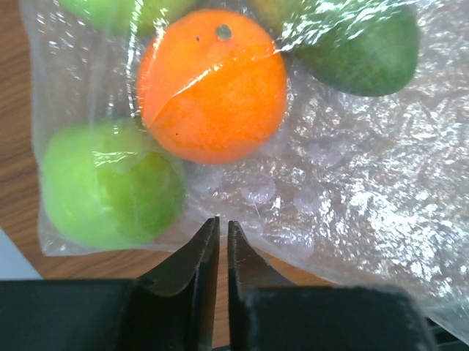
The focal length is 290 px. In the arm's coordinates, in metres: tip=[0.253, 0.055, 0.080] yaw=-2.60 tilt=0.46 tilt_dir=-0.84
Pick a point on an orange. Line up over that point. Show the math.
Orange: pixel (212, 78)
Spot straight below the gripper: (235, 177)
Offset right in the image ≈ -0.002 m
Offset up in the image ≈ 0.072 m
Image right, in the arm's axes = (cos(yaw), sin(yaw)) = (cos(-2.60), sin(-2.60)) = (-0.857, -0.516)
Image up, in the arm's axes = (-sin(yaw), cos(yaw)) = (0.516, -0.857)
Move = offset right × image right + offset up × image up = -0.002 × (-0.857, -0.516) + 0.072 × (0.516, -0.857) = (0.039, -0.061) m
Goal = tip + move = (0.253, 0.055) + (0.039, -0.061) = (0.292, -0.006) m
Length of the move = √(0.039² + (-0.061)²) = 0.072 m
Lined up before the move (within 0.02 m)? 0.072 ≥ 0.02, so no
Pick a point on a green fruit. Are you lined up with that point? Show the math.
Green fruit: pixel (114, 189)
Spot straight below the gripper: (235, 177)
Offset right in the image ≈ -0.052 m
Offset up in the image ≈ 0.020 m (as if seen from straight overhead; perspective puts the point's pixel below the landing spot)
Image right, in the arm's axes = (cos(yaw), sin(yaw)) = (cos(-2.60), sin(-2.60)) = (-0.857, -0.516)
Image up, in the arm's axes = (-sin(yaw), cos(yaw)) = (0.516, -0.857)
Move = offset right × image right + offset up × image up = -0.052 × (-0.857, -0.516) + 0.020 × (0.516, -0.857) = (0.055, 0.010) m
Goal = tip + move = (0.253, 0.055) + (0.055, 0.010) = (0.308, 0.065) m
Length of the move = √(0.055² + 0.010²) = 0.056 m
Lined up (within 0.02 m)? 0.056 ≥ 0.02, so no
